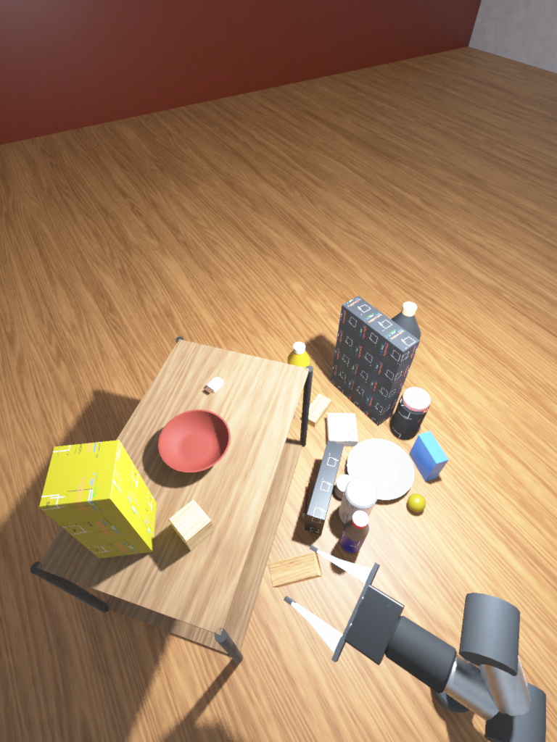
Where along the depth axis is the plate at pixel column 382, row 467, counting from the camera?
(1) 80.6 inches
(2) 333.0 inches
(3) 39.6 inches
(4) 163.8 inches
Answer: (3)
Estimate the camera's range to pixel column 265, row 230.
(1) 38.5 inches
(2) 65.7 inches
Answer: (2)
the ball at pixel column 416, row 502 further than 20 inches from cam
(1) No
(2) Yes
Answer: (2)
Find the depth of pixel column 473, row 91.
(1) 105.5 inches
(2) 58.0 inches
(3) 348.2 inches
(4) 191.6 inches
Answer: (1)
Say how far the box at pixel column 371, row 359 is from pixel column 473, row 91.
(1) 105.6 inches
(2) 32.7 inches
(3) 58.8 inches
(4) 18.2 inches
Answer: (1)
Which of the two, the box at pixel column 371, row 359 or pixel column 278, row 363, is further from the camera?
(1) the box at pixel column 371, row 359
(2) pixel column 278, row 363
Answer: (1)
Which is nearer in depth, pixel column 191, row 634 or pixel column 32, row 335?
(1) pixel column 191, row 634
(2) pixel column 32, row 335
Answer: (1)
